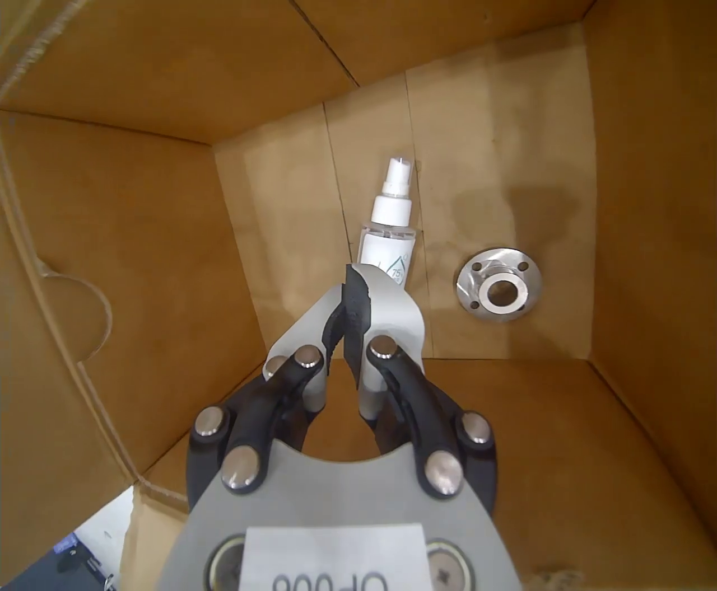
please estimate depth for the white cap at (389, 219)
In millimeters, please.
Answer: 178
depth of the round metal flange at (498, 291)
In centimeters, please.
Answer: 19.1
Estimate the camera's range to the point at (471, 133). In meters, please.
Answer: 0.174
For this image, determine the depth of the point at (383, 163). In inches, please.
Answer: 7.9
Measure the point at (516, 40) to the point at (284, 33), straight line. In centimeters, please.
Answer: 14.0
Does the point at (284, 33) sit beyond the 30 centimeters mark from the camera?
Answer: No
